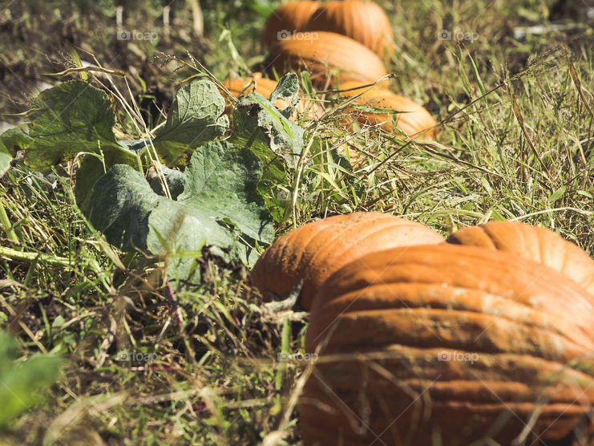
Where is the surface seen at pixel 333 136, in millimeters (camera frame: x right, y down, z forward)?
(144, -346, 2631)

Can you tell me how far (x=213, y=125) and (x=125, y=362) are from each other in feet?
3.14

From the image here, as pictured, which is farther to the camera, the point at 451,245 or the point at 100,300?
the point at 100,300

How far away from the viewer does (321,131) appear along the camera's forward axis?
2618mm

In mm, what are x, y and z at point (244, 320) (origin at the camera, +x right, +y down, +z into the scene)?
(-148, 272, 1835)

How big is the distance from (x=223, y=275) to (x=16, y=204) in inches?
36.8

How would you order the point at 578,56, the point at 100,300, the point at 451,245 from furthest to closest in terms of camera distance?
the point at 578,56 → the point at 100,300 → the point at 451,245

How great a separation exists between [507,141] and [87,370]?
6.78ft

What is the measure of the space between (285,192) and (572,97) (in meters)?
1.63

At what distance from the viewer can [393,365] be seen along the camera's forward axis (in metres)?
1.43

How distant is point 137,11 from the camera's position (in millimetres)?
4679

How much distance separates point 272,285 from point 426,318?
599mm

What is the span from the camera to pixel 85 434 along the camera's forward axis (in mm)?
1346

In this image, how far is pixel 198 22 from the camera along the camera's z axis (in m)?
4.61

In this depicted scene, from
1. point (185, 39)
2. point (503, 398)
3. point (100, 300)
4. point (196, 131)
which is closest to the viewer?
point (503, 398)

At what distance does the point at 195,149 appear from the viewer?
98.0 inches

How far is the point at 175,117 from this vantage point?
2.40 metres

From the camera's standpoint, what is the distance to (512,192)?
8.52 ft

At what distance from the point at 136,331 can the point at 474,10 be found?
472cm

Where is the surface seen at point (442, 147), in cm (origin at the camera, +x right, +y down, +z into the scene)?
(58, -30, 264)

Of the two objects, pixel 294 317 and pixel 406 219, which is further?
pixel 406 219

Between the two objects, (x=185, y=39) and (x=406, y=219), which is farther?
(x=185, y=39)

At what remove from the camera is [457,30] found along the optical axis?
467 centimetres
